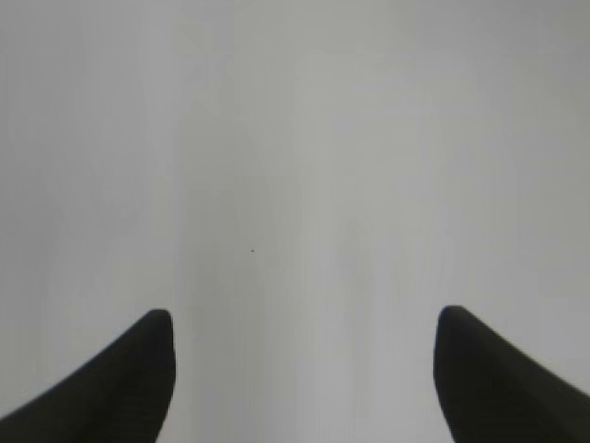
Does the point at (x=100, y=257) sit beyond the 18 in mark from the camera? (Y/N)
N.
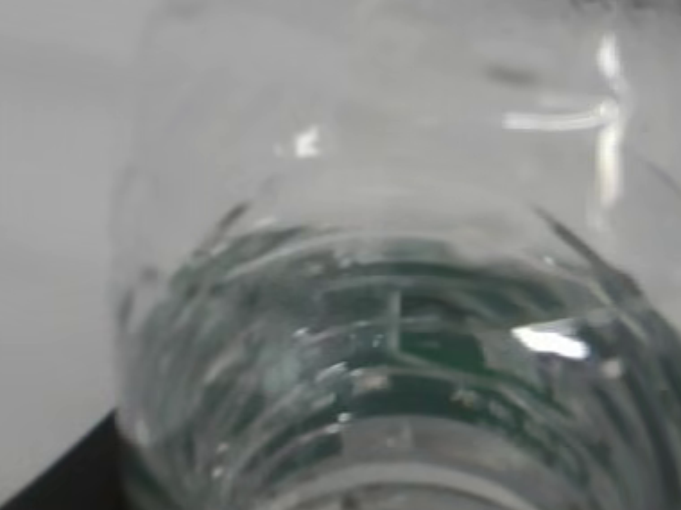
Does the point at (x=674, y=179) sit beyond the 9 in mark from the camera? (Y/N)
Y.
